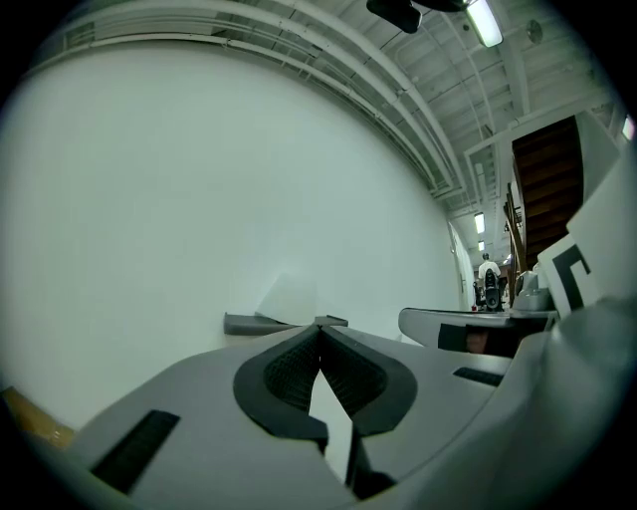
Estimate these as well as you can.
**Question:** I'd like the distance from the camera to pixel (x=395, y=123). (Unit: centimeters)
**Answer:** The depth is 129.5 centimeters.

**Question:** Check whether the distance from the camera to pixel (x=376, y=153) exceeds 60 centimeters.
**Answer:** Yes.

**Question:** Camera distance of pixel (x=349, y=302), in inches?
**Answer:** 21.4 inches or so.

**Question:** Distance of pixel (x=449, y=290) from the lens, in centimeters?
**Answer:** Somewhere near 146.3 centimeters.

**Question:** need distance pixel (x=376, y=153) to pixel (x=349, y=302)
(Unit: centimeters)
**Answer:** Just about 116.7 centimeters.

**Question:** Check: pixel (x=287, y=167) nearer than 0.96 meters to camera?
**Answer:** Yes.

